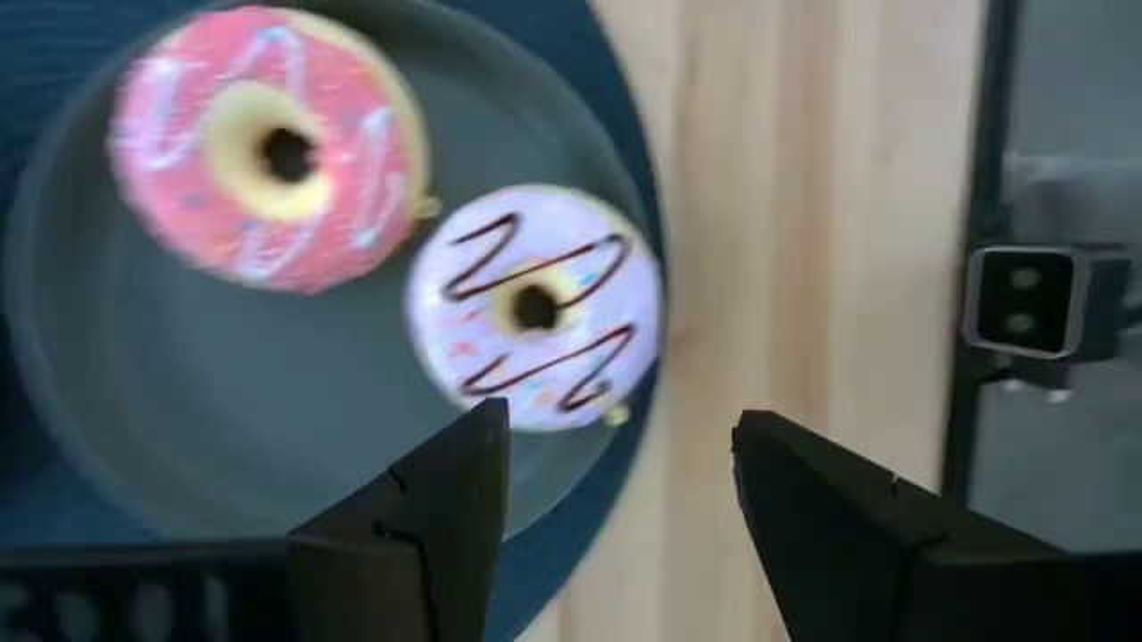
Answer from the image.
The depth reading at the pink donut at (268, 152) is 16.7 centimeters.
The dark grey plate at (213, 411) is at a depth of 18.6 centimeters.
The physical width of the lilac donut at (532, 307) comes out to 7.8 centimeters.
